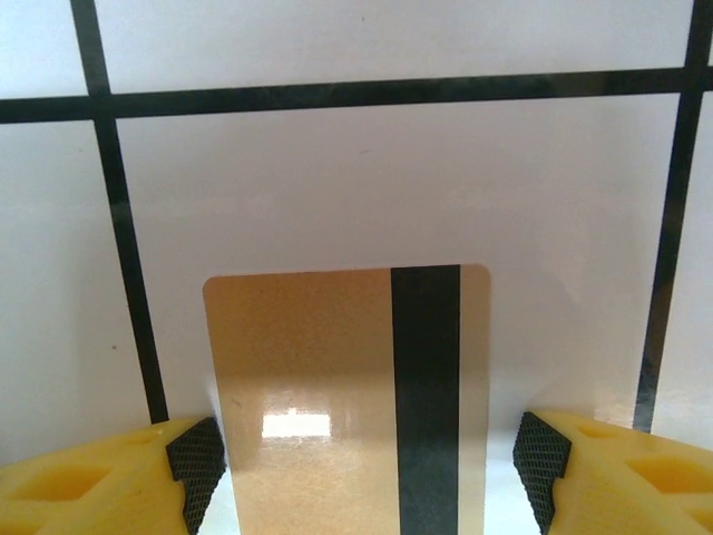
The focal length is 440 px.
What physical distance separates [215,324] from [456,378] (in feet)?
0.159

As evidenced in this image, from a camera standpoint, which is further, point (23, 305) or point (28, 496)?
point (23, 305)

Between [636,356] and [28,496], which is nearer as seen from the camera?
[28,496]

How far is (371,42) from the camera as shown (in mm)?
71

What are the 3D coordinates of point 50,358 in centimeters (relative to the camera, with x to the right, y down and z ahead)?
(-6.1, 1.7, 8.7)

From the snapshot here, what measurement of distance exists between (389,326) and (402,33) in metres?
0.051

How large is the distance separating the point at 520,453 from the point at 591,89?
0.234ft

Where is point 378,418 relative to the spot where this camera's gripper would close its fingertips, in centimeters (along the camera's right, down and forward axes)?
(0.2, -0.4, -0.3)

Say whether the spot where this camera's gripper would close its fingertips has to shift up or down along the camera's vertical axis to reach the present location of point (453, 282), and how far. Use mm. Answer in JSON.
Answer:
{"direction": "up", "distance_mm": 32}

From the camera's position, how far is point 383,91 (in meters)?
0.073

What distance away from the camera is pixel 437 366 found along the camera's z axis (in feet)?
0.285

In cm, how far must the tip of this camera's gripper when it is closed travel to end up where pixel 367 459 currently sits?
0.6

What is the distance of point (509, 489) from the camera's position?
0.313ft

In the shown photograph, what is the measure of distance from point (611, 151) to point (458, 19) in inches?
1.35

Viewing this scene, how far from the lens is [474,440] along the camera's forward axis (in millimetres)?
92

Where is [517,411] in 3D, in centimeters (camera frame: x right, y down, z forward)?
(3.3, 2.9, 9.0)

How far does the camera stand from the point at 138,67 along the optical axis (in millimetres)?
73

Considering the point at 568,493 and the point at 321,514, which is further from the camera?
the point at 321,514

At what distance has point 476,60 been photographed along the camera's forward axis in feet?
0.236

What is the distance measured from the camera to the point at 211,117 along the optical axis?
2.94 inches

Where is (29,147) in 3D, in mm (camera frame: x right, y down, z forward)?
(-57, -22, 76)

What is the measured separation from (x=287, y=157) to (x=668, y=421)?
3.67 inches

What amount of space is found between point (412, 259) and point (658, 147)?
47mm

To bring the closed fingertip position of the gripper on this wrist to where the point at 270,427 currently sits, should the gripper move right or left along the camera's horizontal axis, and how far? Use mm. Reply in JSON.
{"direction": "left", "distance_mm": 20}

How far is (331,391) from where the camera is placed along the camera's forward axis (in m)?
0.089
